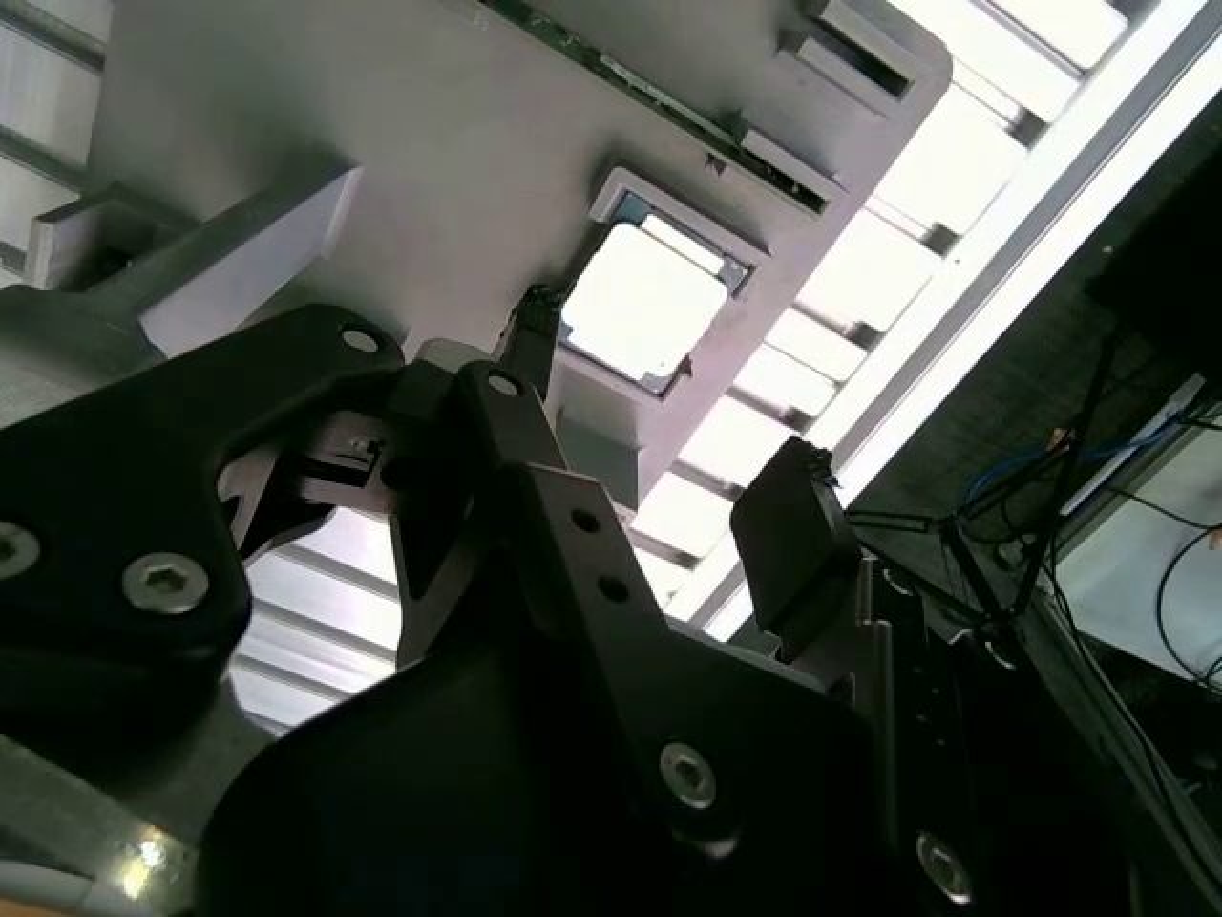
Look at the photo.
### Please check if the cpu's width goes beyond 1.8 cm.
yes

### How much distance separates the camera from the cpu?
Around 24.1 cm.

